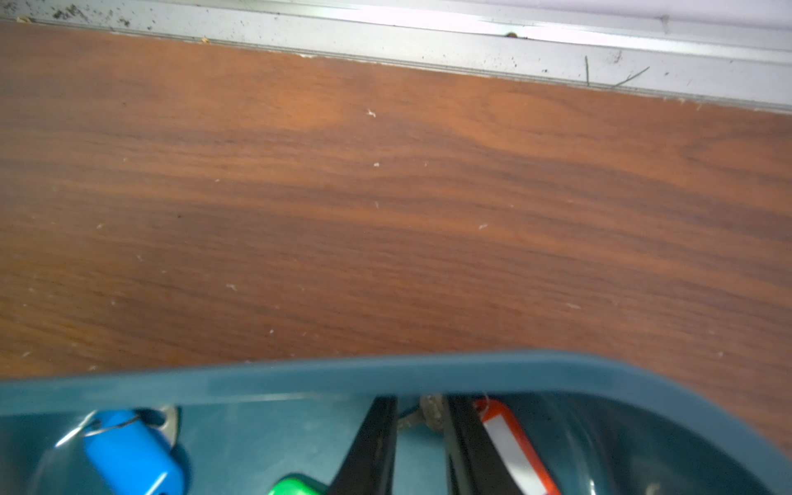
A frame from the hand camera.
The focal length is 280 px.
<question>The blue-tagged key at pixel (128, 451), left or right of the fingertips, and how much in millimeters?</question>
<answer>left: 112 millimeters</answer>
